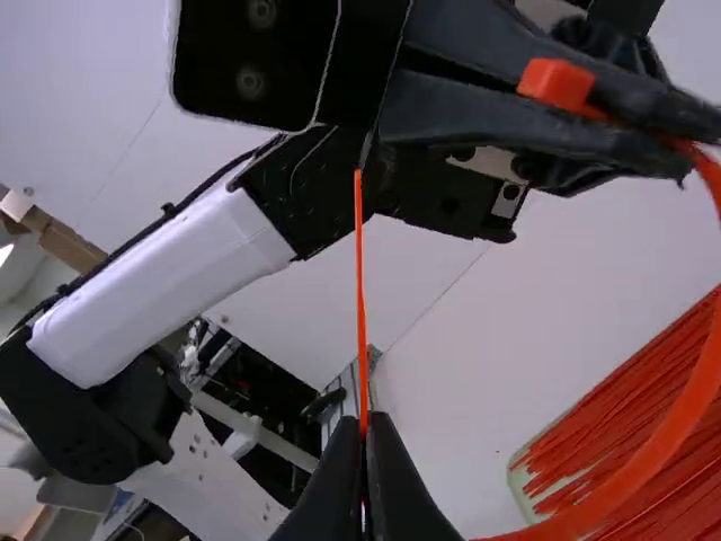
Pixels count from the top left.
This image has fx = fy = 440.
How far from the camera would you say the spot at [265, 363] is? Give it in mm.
Around 1909 mm.
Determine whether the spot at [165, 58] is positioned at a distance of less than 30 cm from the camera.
No.
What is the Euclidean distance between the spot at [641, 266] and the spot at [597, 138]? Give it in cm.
Around 56.9 cm.
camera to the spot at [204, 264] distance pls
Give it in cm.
Around 25.2 cm.
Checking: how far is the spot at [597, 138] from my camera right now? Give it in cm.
Around 6.9 cm.
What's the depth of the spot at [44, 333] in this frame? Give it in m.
Around 0.273 m.
